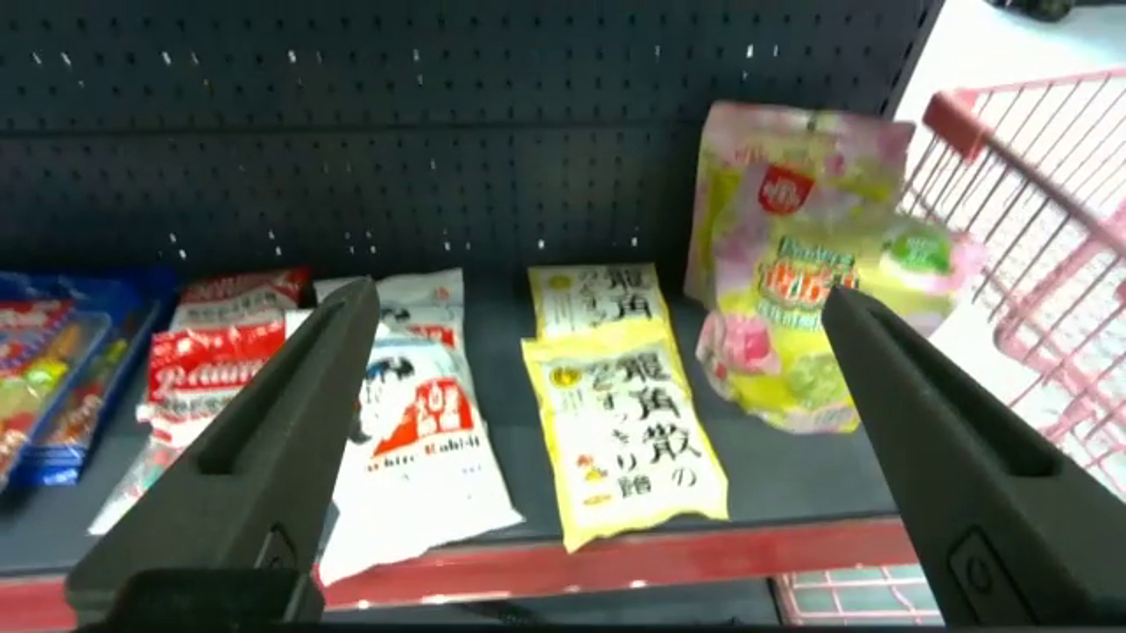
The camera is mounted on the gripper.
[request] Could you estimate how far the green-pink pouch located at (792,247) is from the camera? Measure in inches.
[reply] 14.0 inches
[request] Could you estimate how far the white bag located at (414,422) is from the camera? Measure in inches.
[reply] 14.2 inches
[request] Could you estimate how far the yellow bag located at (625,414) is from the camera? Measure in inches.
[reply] 15.6 inches
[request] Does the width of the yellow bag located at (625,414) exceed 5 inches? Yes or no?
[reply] no
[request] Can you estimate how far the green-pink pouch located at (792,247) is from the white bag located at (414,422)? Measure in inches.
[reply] 10.2 inches
